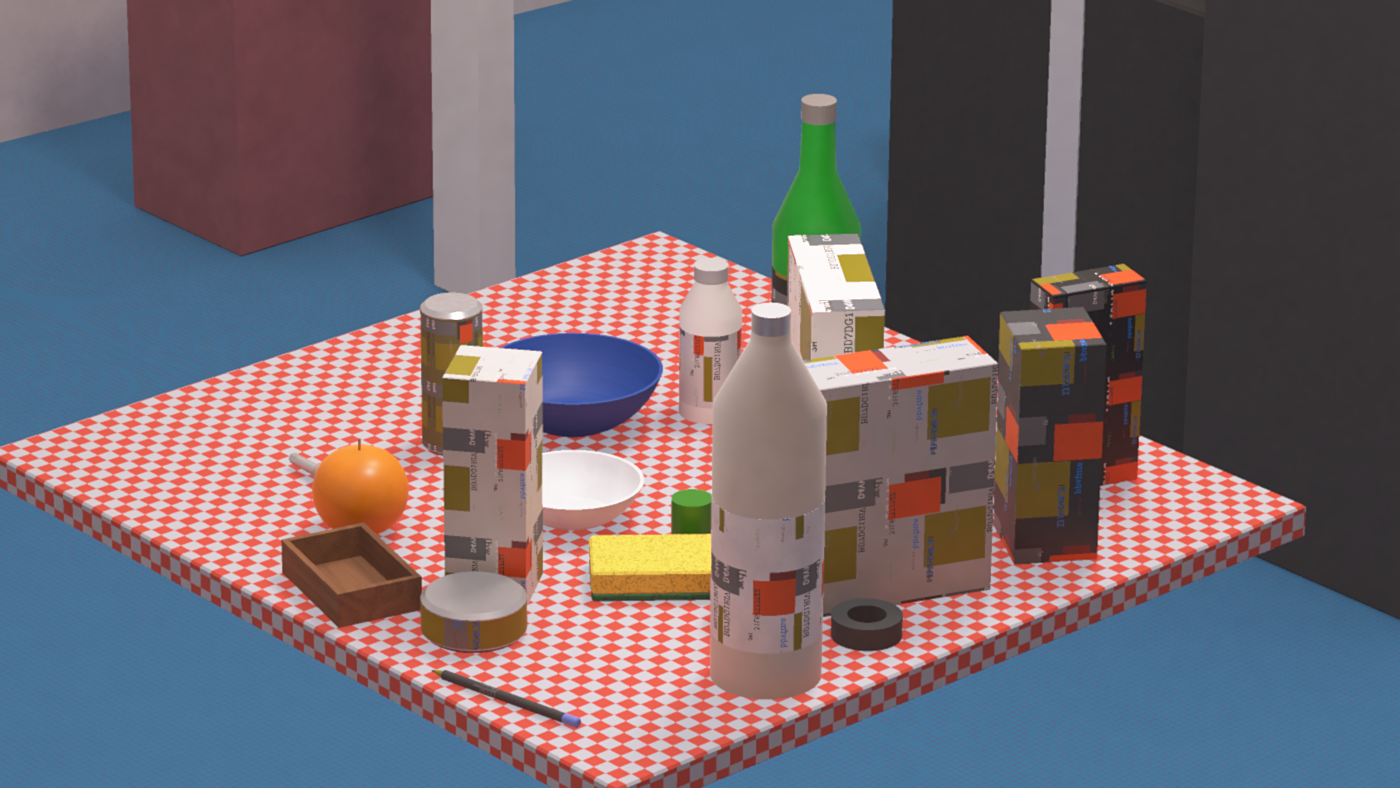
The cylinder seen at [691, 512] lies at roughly 4.31 m from the camera.
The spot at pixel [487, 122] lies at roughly 6.72 m from the camera.
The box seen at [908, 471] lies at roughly 4.20 m from the camera.
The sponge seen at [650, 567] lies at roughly 4.24 m from the camera.
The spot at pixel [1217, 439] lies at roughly 6.13 m from the camera.
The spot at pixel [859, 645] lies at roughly 4.16 m from the camera.
